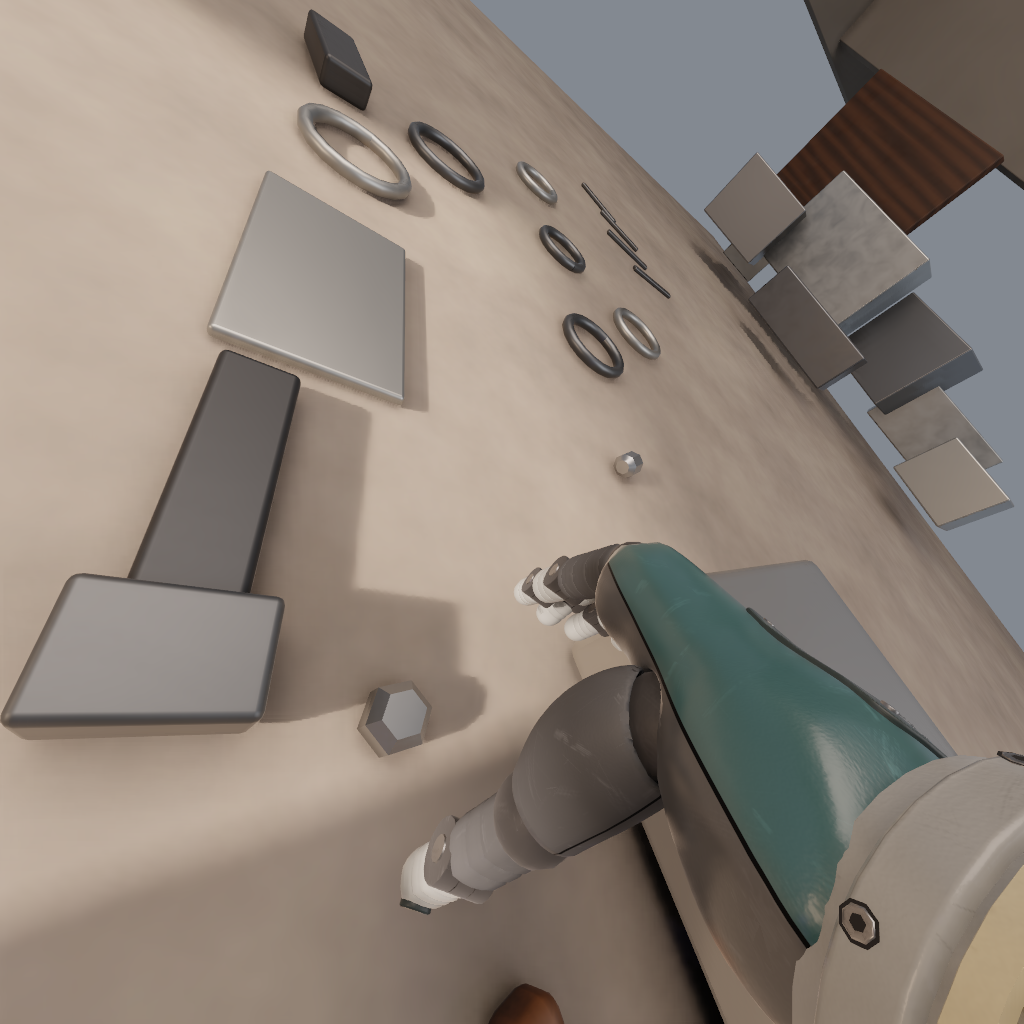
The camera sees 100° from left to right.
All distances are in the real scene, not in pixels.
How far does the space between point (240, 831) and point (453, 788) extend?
0.096 m

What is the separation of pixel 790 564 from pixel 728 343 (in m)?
1.204

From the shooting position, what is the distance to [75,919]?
0.453ft

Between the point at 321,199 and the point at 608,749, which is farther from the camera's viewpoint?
the point at 321,199

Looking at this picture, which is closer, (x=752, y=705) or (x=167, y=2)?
(x=752, y=705)

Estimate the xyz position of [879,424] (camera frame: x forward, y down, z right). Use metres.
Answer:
(1.759, -0.361, 1.516)

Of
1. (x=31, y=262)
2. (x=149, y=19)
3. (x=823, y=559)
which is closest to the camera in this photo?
(x=31, y=262)

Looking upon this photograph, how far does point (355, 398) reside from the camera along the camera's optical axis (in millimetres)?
316

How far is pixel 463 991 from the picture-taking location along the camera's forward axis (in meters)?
0.186

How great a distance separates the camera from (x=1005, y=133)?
170.2 centimetres

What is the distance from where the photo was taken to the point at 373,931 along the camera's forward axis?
0.586ft

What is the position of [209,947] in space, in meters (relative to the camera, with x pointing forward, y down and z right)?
(0.151, 0.155, -0.107)

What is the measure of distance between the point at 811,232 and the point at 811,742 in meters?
2.373

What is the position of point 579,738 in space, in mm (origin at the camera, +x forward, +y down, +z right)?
(91, 48, 14)

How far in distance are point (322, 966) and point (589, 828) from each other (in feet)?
0.521

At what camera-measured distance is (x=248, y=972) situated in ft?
0.504

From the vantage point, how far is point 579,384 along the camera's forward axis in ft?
1.811

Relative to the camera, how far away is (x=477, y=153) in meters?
0.771

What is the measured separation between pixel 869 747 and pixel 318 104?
69.1cm

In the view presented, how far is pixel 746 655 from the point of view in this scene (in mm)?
80

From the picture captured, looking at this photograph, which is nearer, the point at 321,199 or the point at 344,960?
the point at 344,960

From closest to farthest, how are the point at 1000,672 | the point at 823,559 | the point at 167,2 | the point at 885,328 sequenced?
the point at 167,2, the point at 823,559, the point at 1000,672, the point at 885,328

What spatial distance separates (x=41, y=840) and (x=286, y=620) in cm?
10.1
